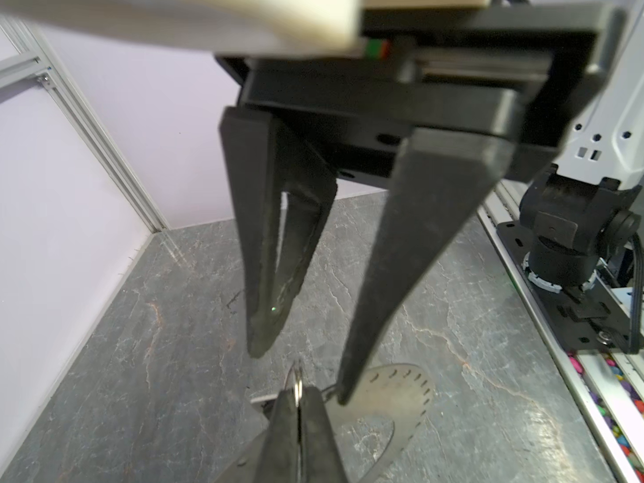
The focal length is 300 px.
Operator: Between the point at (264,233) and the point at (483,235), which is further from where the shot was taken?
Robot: The point at (483,235) is deeper.
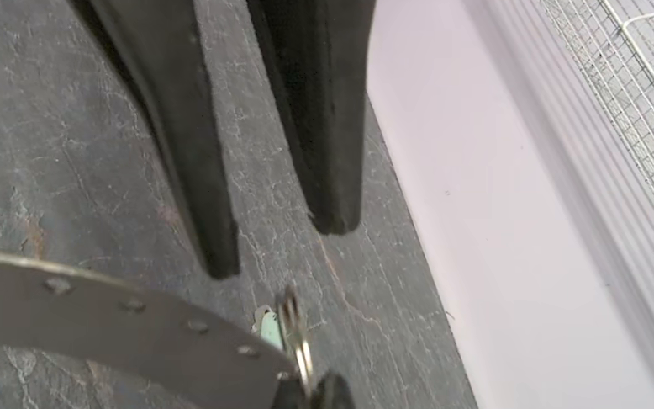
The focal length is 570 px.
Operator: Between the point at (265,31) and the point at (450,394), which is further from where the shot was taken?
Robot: The point at (450,394) is deeper.
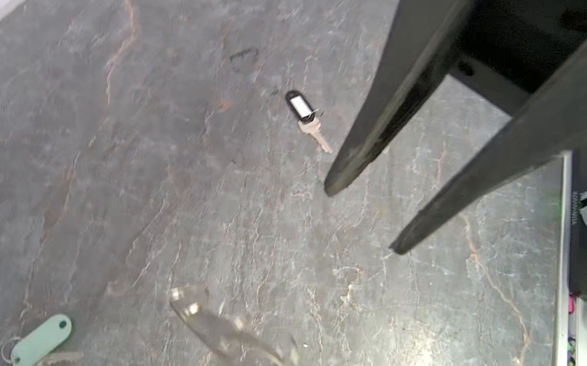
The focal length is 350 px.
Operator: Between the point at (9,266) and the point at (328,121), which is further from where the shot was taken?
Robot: The point at (328,121) is deeper.
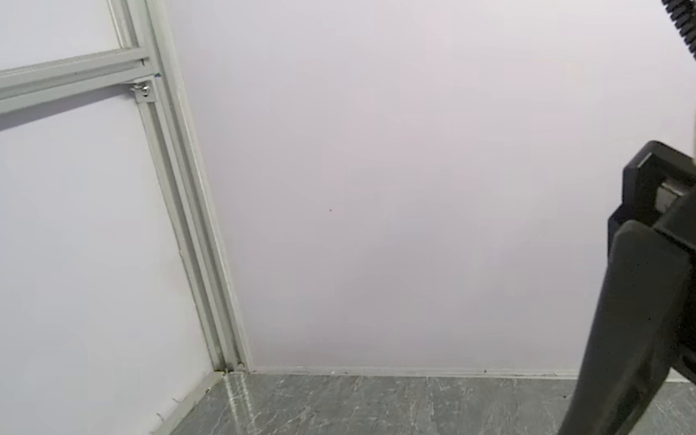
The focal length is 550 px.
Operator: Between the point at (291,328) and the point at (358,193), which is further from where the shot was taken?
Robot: The point at (291,328) is deeper.
